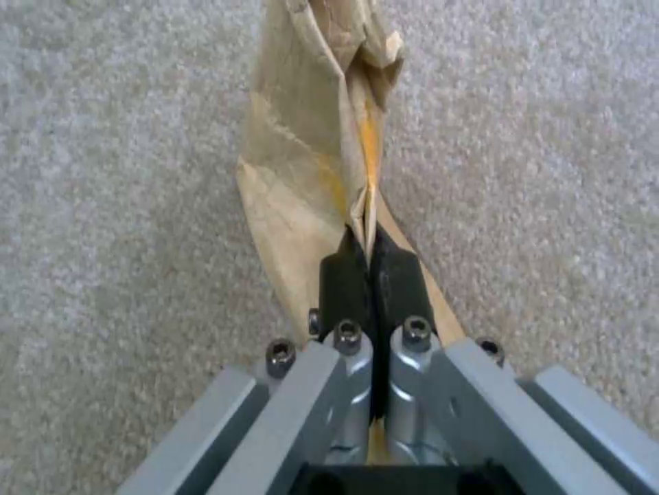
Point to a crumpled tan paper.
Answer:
[302,151]

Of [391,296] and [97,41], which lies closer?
[391,296]

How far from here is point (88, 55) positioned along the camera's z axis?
0.15 m

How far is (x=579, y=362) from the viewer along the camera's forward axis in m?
0.13

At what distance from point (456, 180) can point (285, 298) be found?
0.08 meters

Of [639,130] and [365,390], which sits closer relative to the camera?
[365,390]

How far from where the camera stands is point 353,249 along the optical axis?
0.396 feet

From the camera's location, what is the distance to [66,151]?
137 mm

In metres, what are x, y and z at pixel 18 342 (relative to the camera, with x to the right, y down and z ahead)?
(-0.110, 0.025, 0.118)

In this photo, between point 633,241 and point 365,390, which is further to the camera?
point 633,241

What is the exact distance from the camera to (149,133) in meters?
0.14

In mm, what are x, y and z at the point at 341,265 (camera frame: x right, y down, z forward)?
(4, 4, 114)

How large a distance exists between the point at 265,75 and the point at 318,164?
0.102 feet

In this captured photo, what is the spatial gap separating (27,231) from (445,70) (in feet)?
0.61

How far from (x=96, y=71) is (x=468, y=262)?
0.571ft

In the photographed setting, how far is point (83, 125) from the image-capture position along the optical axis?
0.14 meters

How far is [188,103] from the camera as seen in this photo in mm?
147

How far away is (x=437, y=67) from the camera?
16.4 centimetres
